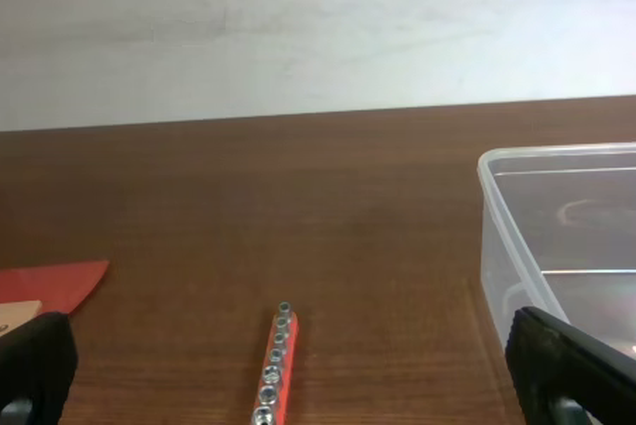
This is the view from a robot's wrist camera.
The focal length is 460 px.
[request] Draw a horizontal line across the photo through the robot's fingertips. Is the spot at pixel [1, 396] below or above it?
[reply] below
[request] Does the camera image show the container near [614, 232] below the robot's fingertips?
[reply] no
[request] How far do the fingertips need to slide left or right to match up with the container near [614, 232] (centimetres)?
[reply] 22.3 right
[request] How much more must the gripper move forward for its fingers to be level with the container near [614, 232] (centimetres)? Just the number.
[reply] 19.6
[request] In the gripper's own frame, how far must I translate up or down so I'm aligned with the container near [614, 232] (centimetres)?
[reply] 10.4 down
